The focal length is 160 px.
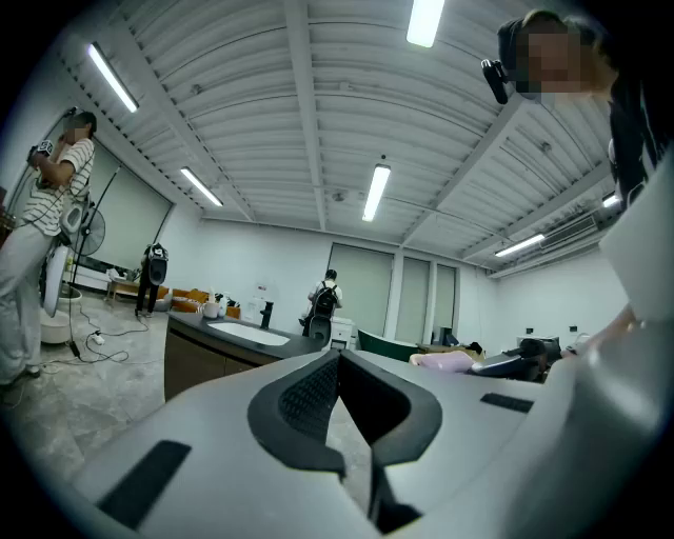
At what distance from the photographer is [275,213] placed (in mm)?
3717

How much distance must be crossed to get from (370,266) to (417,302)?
1.498m

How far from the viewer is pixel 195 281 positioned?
3.574 metres

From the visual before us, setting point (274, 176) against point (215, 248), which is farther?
point (215, 248)

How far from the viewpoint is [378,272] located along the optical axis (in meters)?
3.871

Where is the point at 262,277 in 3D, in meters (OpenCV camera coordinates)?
(-1.670, 0.124, 3.368)

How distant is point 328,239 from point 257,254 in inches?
72.95

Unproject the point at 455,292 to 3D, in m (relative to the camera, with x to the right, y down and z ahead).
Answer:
(3.202, 0.552, 3.747)

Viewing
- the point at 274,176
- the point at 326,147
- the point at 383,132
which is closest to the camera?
the point at 383,132

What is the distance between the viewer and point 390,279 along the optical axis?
3835 millimetres

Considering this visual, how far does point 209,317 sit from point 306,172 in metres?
2.464

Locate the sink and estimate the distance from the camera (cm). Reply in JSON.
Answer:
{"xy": [250, 333], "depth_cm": 81.7}

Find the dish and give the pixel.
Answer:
[443, 361]

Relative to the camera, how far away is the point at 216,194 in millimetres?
3093

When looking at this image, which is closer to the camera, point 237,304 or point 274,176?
point 274,176

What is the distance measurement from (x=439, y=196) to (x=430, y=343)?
10.546ft

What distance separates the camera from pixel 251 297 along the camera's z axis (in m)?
3.212

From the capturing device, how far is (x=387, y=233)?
3714mm

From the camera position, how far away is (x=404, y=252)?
3898 mm
